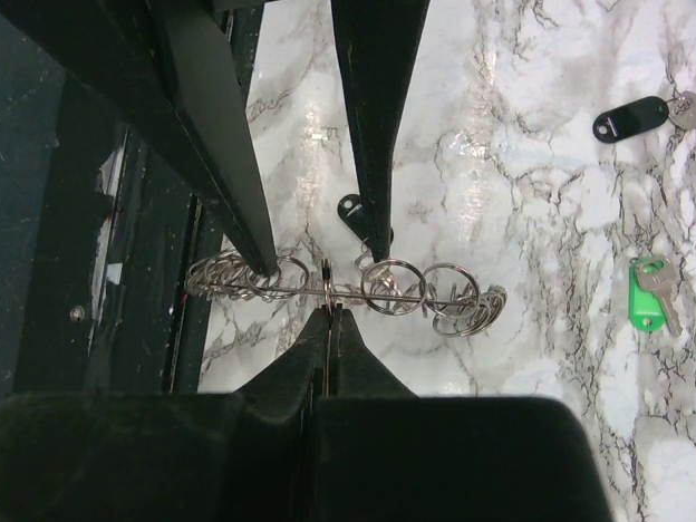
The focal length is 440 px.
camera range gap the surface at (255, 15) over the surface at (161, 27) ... 0.26m
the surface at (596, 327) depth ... 0.29m
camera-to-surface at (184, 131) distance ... 0.09m
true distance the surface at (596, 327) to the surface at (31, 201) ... 0.43m
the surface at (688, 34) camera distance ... 0.29m
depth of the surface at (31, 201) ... 0.35m
